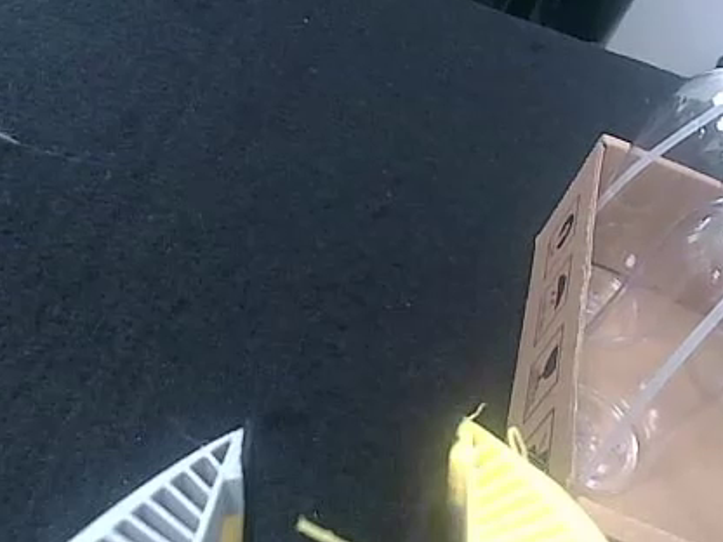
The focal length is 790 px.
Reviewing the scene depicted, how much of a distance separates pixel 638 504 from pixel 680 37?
5.024 ft

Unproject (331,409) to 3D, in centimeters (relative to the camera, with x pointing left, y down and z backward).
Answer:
(0.9, 4.1, -23.3)

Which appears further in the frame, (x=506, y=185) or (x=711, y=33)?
(x=711, y=33)

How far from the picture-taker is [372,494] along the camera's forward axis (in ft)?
0.716

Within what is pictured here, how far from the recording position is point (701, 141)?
22.9 cm

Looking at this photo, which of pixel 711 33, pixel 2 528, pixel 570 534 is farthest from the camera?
pixel 711 33

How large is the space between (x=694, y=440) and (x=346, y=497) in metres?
0.120

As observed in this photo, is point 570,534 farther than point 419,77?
No

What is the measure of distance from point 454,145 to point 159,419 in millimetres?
177

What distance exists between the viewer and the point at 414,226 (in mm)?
295

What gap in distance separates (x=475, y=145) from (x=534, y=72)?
75 millimetres

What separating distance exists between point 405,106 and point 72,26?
139 mm

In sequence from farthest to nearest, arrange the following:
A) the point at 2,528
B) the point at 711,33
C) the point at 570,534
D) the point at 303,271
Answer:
1. the point at 711,33
2. the point at 303,271
3. the point at 2,528
4. the point at 570,534

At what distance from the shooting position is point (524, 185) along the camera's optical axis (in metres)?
0.328

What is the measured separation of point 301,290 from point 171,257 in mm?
43

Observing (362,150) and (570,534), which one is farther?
(362,150)

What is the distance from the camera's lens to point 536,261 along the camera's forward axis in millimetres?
291

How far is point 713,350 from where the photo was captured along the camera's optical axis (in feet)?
0.654

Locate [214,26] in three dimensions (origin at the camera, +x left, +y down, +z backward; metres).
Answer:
(0.063, -0.104, -0.344)

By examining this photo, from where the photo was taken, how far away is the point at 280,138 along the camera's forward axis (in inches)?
12.11

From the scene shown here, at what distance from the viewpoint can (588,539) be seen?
0.099 metres

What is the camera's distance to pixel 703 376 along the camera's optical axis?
0.688 feet

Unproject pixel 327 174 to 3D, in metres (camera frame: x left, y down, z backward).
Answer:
(0.013, -0.036, -0.301)
